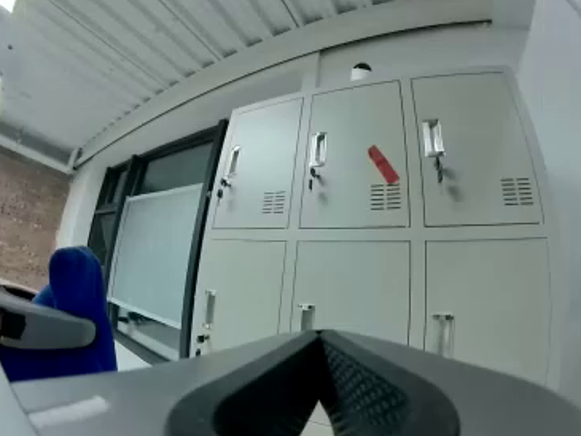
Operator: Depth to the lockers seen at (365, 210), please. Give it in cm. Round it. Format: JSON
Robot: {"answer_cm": 52}
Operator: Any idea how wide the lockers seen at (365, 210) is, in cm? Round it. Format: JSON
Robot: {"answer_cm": 24}
